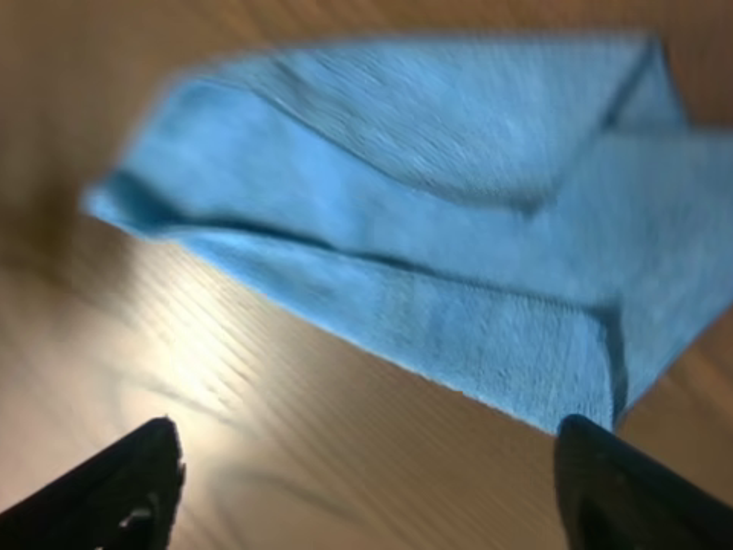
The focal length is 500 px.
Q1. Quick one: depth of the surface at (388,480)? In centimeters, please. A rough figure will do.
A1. approx. 30 centimetres

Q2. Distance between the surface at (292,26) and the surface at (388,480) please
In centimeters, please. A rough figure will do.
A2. approx. 27 centimetres

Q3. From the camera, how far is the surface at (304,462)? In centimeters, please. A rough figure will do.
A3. approx. 30 centimetres

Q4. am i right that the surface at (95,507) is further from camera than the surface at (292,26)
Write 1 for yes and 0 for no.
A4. 0

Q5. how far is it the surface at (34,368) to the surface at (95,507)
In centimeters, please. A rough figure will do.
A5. approx. 31 centimetres

